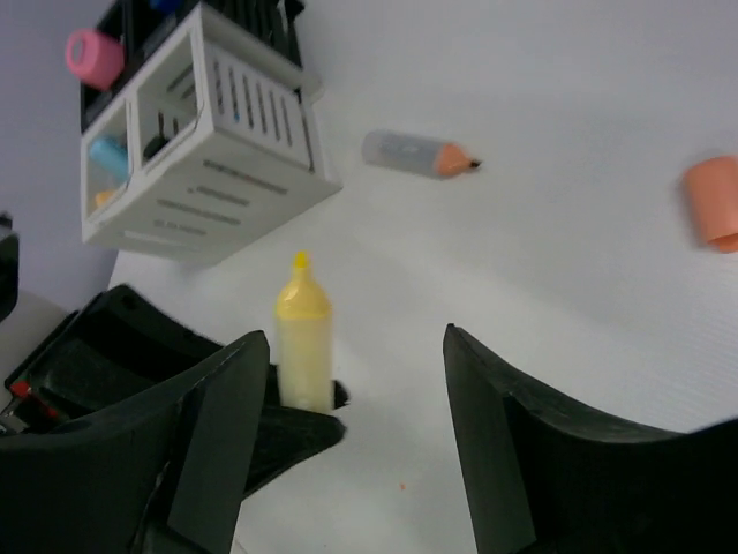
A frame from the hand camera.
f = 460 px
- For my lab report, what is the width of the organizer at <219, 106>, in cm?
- 21.4 cm
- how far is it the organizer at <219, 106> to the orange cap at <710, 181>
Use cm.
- 28.8 cm
